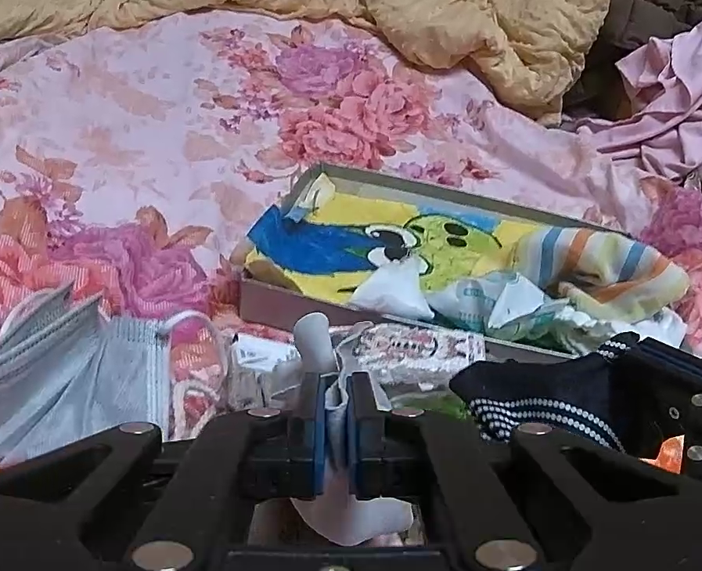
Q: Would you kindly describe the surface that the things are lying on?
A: They are lying on a pink bedsheet or cover with a floral pattern.
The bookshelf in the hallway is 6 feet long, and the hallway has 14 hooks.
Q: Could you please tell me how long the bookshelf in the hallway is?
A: The bookshelf in the hallway is 6 feet long.
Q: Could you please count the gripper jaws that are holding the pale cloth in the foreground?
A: Two jaws
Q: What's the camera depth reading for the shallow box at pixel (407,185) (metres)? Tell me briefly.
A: The camera is 0.614 meters from the shallow box at pixel (407,185).
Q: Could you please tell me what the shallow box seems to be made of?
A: Cardboard
